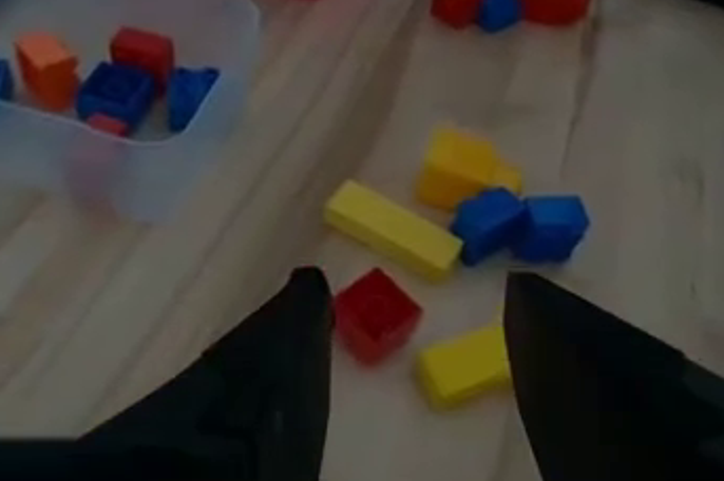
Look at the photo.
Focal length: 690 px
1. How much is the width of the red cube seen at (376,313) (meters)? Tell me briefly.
0.037 m wide.
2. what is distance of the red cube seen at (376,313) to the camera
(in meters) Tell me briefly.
Roughly 0.314 m.
